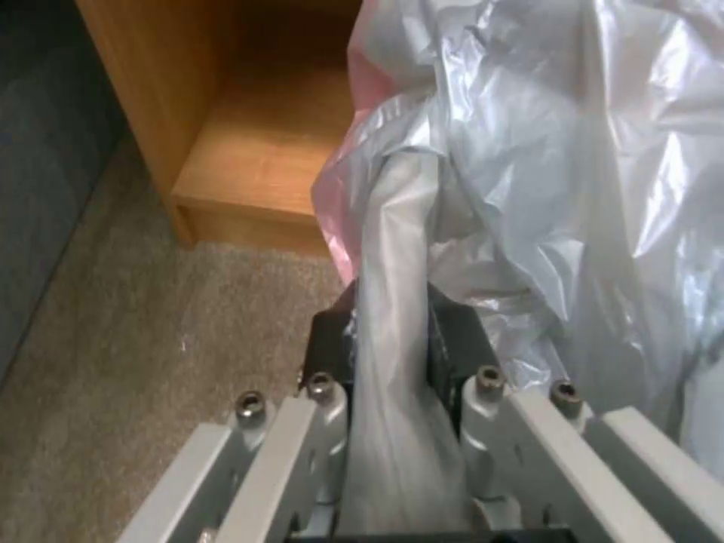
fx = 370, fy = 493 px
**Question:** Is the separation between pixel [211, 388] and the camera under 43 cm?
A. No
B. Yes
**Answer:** B.

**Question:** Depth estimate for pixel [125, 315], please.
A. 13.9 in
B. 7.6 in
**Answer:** A.

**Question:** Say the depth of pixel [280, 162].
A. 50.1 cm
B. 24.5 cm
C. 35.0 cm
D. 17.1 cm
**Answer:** C.

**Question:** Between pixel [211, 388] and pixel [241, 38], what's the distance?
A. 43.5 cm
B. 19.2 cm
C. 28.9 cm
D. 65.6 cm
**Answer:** C.

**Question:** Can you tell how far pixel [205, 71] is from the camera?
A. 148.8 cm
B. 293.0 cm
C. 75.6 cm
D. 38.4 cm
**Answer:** D.

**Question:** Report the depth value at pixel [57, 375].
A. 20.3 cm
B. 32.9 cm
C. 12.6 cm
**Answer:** B.

